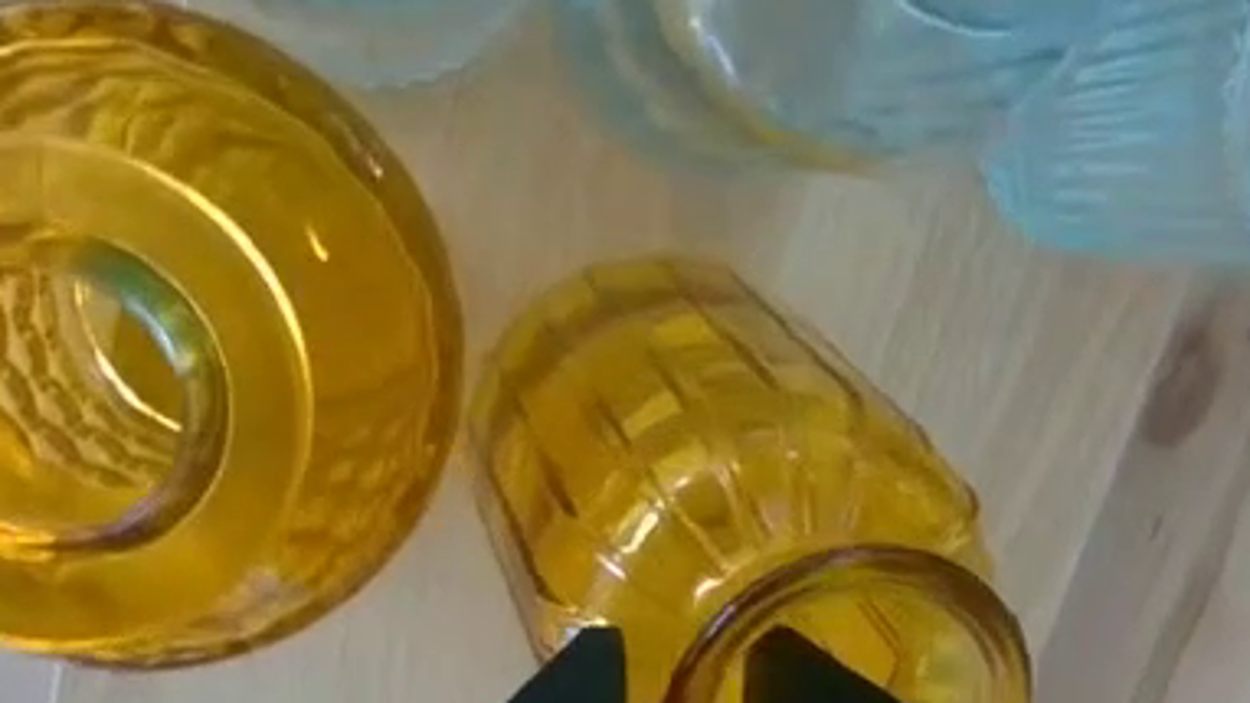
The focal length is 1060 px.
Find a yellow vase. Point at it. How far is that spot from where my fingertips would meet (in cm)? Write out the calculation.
Where the fingertips would meet: at (697, 677), depth ≈ 11.0 cm
Yellow vase: at (109, 322), depth ≈ 9.4 cm
Ahead = object depth - fingertip depth = 9.4 - 11.0 = -1.6 cm
Right of the fingertips ≈ -5.4 cm
Down from the fingertips ≈ -3.4 cm
Straight-line distance = √(ahead² + right² + down²) = √((-1.6)² + (-5.4)² + (-3.4)²) = 6.6 cm
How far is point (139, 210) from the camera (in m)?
0.091
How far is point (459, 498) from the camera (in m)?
0.201
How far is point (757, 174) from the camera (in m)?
0.194
